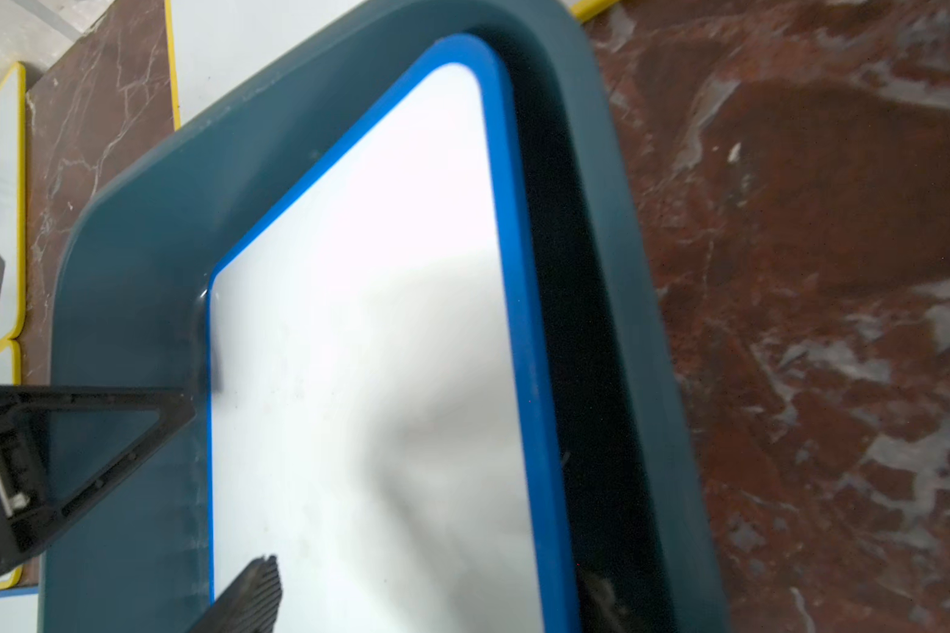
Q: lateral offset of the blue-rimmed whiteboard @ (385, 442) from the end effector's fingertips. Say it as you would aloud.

One centimetre to the left

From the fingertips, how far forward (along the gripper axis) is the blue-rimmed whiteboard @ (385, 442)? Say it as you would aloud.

Four centimetres

